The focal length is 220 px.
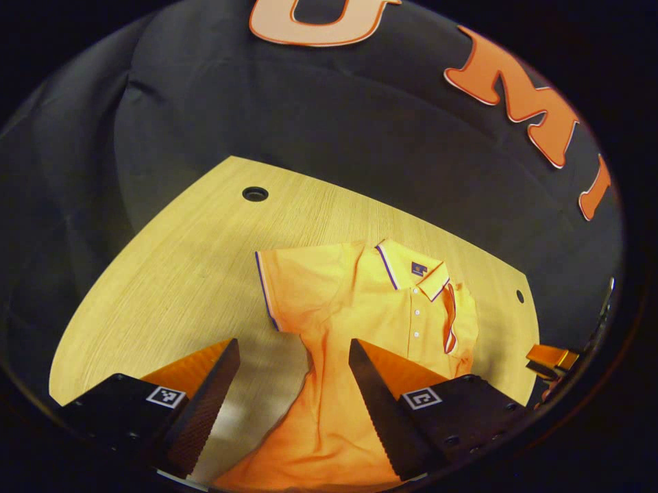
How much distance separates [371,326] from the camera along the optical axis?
29.9 centimetres

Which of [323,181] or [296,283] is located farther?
[323,181]

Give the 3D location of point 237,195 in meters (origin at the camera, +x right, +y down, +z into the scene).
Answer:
(-0.190, -0.125, 0.424)

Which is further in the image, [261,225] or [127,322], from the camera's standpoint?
[261,225]

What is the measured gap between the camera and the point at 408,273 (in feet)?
1.293

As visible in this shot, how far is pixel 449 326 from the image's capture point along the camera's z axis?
1.084 feet

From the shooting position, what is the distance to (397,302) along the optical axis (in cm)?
34.3

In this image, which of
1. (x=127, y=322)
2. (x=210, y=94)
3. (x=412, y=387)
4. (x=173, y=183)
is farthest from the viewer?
(x=173, y=183)

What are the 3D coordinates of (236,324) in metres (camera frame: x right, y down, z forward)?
(-0.118, 0.118, 0.253)

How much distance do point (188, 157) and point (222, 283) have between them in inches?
16.70

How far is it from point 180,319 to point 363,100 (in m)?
0.532

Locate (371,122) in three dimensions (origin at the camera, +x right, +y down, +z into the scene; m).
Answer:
(0.098, -0.289, 0.383)

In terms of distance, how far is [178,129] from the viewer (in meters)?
0.368

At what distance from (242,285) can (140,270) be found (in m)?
0.176

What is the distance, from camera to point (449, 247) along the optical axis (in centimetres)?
51.6

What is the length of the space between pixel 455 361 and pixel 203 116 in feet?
2.592

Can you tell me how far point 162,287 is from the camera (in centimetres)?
24.7

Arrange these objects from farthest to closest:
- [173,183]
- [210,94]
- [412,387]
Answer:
1. [173,183]
2. [210,94]
3. [412,387]

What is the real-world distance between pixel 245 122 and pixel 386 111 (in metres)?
0.333

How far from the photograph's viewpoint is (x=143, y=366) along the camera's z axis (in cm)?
16.1

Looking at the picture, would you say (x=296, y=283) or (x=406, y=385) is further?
(x=296, y=283)

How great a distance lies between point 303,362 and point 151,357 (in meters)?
0.204

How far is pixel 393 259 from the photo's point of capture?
407 mm
